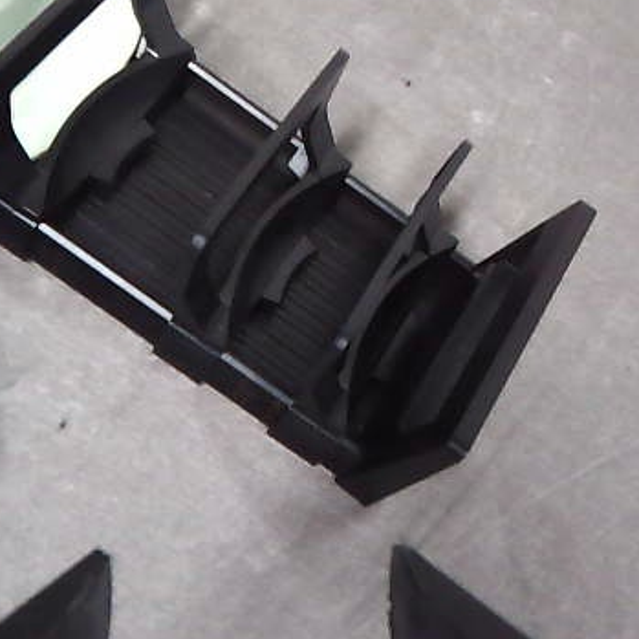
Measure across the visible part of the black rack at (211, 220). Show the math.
True size ≈ 19.2 cm
Edges: (0, 55), (507, 374)
Size in the image = √((507 − 0)² + (374 − 55)²) = 599 px
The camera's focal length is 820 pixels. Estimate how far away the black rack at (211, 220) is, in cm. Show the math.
Distance from the camera = focal length × true size / size in the image = 820 × 19.2 / 599 = 26.3 cm
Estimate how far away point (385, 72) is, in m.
0.403
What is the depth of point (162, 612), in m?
0.293
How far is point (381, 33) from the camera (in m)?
0.410
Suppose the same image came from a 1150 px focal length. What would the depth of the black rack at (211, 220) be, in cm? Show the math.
Distance from the camera = focal length × true size / size in the image = 1150 × 19.2 / 599 = 36.9 cm
